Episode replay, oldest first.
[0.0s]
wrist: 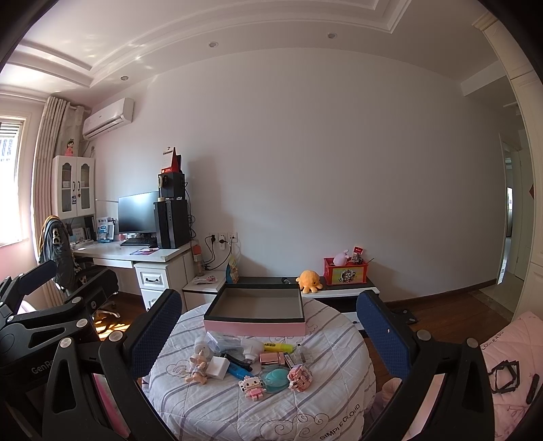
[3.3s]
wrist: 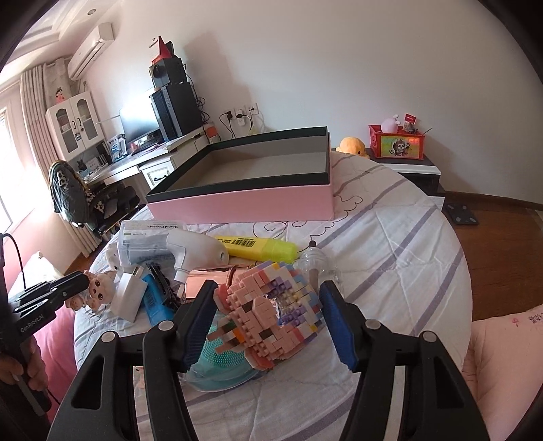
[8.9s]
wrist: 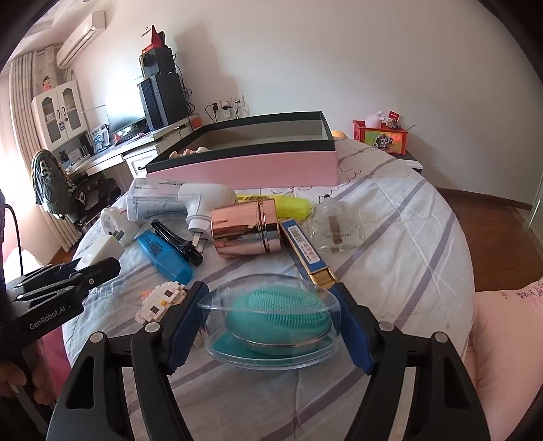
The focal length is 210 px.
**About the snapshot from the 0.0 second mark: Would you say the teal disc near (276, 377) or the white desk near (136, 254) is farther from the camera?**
the white desk

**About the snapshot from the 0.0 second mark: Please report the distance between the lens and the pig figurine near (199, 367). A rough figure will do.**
0.4 m

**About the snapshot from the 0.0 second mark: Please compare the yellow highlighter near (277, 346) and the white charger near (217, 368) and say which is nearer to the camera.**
the white charger

